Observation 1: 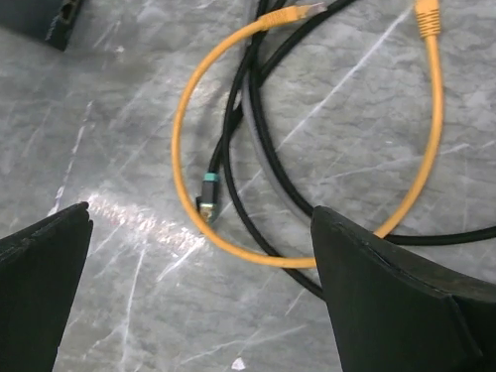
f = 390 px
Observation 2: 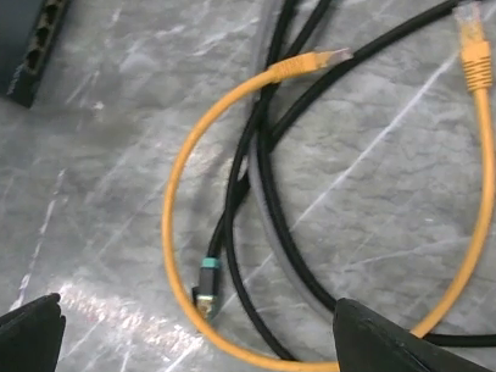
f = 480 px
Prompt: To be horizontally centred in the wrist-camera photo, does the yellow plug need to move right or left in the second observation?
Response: Left

